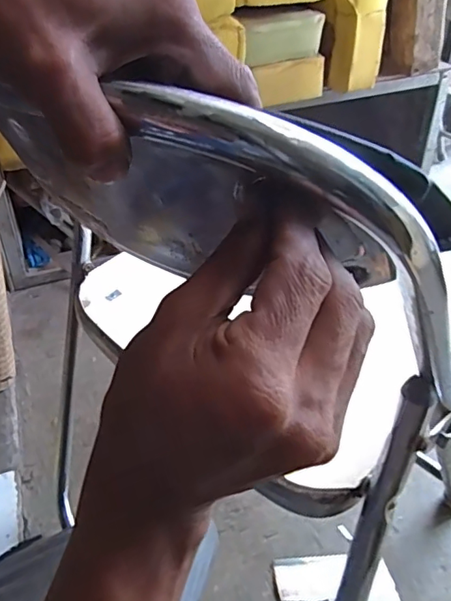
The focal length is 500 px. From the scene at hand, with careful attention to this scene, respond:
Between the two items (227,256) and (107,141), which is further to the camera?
(227,256)

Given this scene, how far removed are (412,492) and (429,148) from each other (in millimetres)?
967

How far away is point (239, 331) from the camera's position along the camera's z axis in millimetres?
179

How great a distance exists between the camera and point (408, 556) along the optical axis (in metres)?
0.838

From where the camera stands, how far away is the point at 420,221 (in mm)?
225

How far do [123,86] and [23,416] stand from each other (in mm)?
920

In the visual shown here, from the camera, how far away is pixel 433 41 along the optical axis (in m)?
1.199

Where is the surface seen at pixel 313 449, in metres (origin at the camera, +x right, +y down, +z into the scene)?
(0.027, 0.046, 0.189)

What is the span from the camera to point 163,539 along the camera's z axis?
0.720 feet

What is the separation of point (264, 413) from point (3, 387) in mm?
929

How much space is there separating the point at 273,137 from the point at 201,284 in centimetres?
6.6

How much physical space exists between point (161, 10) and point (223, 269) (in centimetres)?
10.6

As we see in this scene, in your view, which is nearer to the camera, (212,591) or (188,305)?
(188,305)

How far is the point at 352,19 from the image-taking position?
42.00 inches

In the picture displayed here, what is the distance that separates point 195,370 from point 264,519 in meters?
0.744

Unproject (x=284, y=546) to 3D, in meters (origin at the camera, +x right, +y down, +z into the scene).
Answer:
(0.073, 0.336, 0.836)

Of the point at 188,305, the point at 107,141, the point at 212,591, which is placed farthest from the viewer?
the point at 212,591

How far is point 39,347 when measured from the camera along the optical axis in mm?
1080

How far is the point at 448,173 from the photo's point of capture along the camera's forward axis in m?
1.890

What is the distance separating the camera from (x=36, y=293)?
3.979 ft

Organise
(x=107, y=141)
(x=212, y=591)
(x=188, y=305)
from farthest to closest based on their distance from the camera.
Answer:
(x=212, y=591) > (x=188, y=305) > (x=107, y=141)

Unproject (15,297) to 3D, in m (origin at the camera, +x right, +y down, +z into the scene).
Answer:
(-0.516, -0.011, 1.202)
